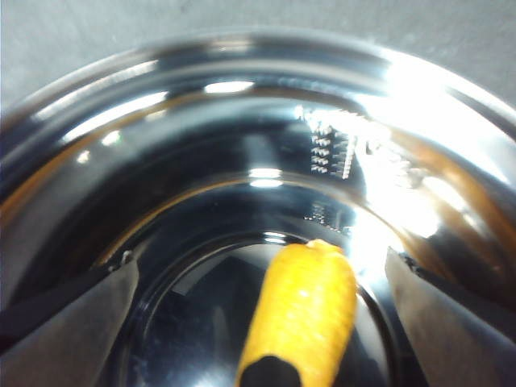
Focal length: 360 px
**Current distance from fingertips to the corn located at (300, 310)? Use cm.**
Approx. 2.4 cm

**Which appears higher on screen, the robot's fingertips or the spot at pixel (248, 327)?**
The robot's fingertips

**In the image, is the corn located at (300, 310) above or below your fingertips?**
Below

